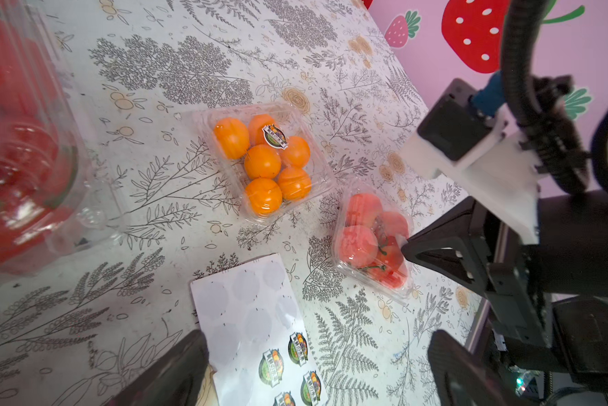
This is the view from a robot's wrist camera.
**Question:** how much do we translate the arm in the plane perpendicular to the gripper's axis to target the sticker at (x=298, y=352)
A rough figure will do. Answer in a sentence.
**Answer:** The lateral and vertical move bringing the gripper in line with the sticker at (x=298, y=352) is 18 millimetres left and 92 millimetres down.

**Question:** How much more must the gripper move forward for its fingers to be level with the sticker at (x=298, y=352)? A rough figure will do. Answer in a sentence.
**Answer:** Only counting the approach direction, the sticker at (x=298, y=352) is forward of the fingertip plane by 53 millimetres.

